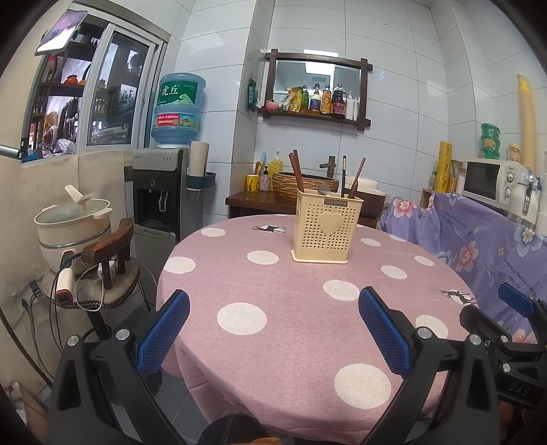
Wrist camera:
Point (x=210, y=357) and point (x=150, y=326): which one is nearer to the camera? point (x=150, y=326)
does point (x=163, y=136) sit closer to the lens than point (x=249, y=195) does yes
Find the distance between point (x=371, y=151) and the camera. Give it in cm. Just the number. 129.5
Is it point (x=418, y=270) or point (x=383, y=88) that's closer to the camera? point (x=418, y=270)
